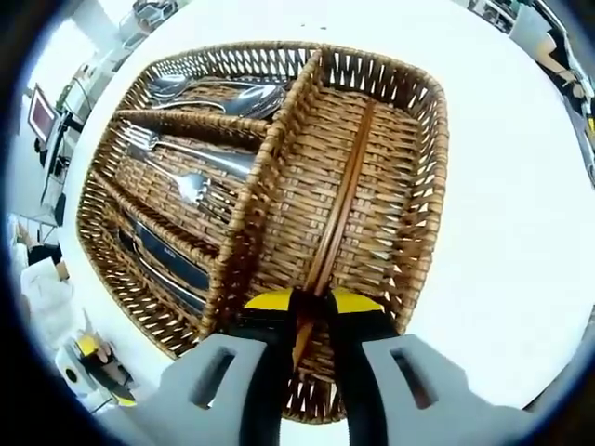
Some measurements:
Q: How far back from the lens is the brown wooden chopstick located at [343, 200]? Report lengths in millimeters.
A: The camera is 126 mm from the brown wooden chopstick located at [343, 200].
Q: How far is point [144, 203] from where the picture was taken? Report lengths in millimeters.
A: I'd say 145 mm.
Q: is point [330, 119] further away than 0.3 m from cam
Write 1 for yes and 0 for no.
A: 0
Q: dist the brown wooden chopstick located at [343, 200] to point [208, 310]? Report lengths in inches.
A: 4.1 in or so.
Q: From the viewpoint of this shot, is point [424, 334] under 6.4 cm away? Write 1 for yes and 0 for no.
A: 0
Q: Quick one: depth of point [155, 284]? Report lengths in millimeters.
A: Maybe 132 mm.
